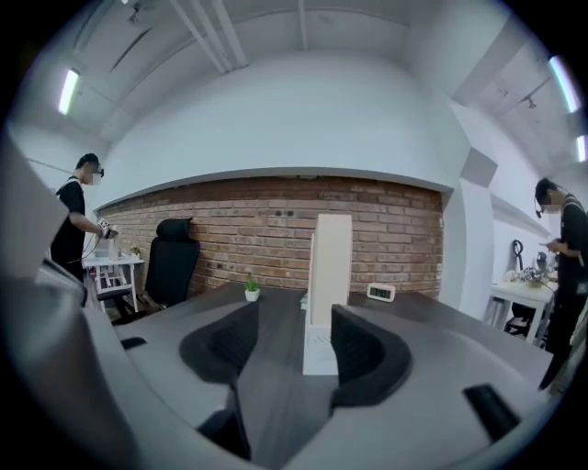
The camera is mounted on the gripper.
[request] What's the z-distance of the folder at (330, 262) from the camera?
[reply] From where the picture was taken, the folder at (330, 262) is about 0.217 m away.
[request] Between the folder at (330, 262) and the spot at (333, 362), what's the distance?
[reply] The spot at (333, 362) lies at a distance from the folder at (330, 262) of about 0.200 m.
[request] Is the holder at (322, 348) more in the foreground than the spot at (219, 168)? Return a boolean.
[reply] true
